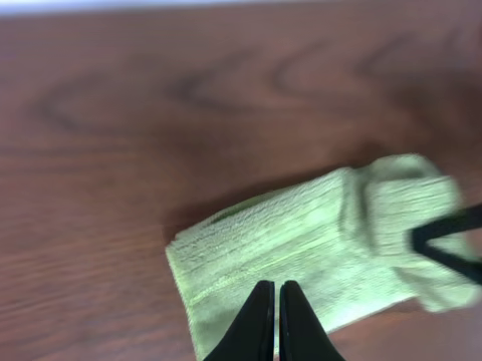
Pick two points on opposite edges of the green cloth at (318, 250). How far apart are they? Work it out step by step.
True size ≈ 11.8 cm
Edges: (303, 184), (337, 328)
Size in the image = sqrt((337 - 303)^2 + (328 - 184)^2) = 148 px
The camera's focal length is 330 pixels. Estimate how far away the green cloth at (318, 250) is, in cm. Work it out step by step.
Depth = focal length * true size / size in the image = 330 * 11.8 / 148 = 26.3 cm
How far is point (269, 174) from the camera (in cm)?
28.8
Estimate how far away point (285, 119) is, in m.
0.310
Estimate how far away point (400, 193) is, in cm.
23.0
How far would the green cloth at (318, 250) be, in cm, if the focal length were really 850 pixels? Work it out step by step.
Depth = focal length * true size / size in the image = 850 * 11.8 / 148 = 67.8 cm
